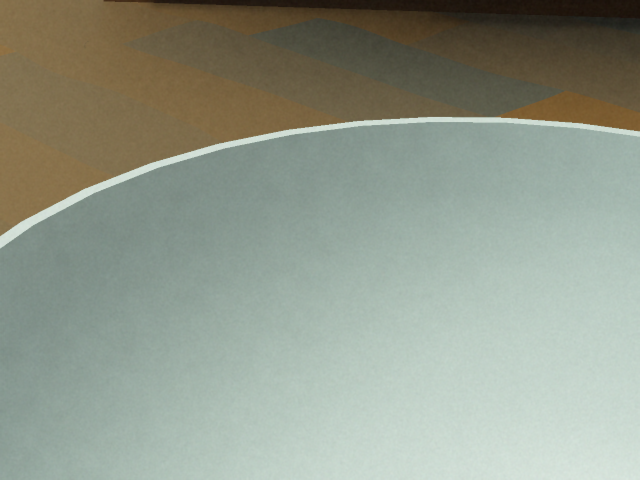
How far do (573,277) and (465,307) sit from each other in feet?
0.086

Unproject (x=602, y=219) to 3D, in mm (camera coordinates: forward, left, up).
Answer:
(249, -65, 5)

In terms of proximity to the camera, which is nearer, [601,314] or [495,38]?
[601,314]

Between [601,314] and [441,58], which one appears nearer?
[601,314]

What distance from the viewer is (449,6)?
1.960ft

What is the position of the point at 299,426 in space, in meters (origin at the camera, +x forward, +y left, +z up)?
(0.245, 0.005, -0.042)

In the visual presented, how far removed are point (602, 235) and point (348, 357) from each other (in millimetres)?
65

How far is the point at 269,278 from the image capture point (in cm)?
24.9

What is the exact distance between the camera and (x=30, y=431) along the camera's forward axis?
20.2 cm

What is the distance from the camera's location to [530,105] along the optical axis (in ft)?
1.548

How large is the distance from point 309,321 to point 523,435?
0.183ft

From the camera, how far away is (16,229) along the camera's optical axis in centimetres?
20.4

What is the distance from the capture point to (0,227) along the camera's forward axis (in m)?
0.374

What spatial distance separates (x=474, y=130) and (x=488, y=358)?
54 millimetres

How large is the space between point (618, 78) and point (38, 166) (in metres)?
0.266

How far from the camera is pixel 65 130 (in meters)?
0.451

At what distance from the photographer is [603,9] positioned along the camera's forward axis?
586 millimetres

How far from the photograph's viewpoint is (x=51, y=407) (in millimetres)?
208

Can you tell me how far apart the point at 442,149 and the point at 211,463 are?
89mm

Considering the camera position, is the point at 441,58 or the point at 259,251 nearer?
the point at 259,251

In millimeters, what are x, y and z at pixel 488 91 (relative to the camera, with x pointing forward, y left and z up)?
(488, -76, 67)
